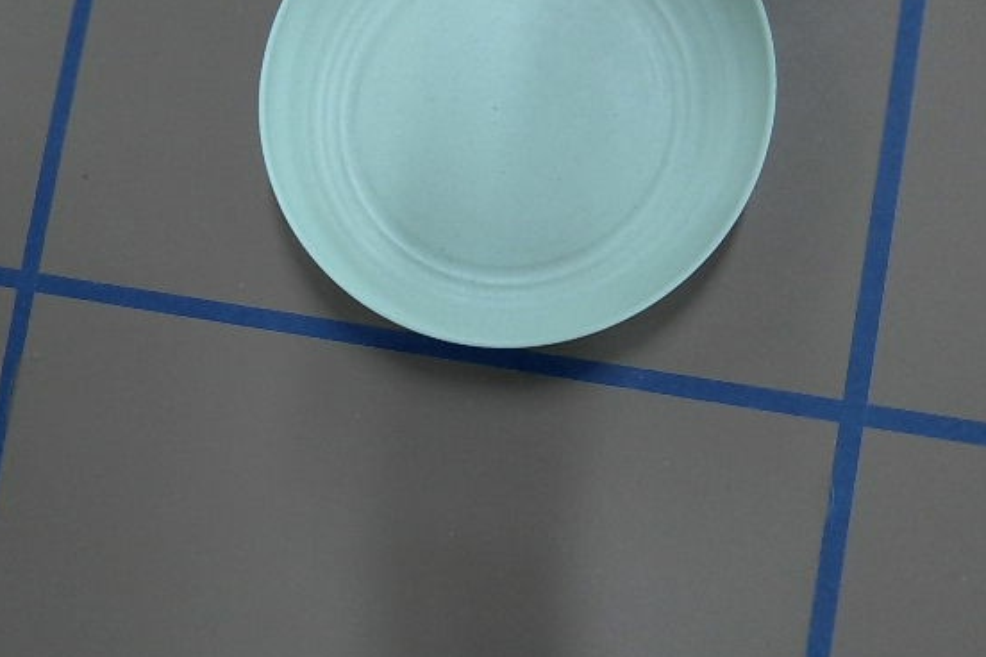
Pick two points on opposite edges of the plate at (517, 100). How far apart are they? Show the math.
Physical size ≈ 22.8 cm
Edge pixels: (259, 127), (770, 127)
Size in pixels = 770 - 259 = 511 px
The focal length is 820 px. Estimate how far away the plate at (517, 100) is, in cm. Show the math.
Distance = focal length * physical size / size in pixels = 820 * 22.8 / 511 = 36.6 cm
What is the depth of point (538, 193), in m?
0.39
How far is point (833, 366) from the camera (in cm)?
37.0
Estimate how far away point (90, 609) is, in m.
0.41
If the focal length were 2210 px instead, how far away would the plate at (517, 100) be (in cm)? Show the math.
Distance = focal length * physical size / size in pixels = 2210 * 22.8 / 511 = 98.6 cm
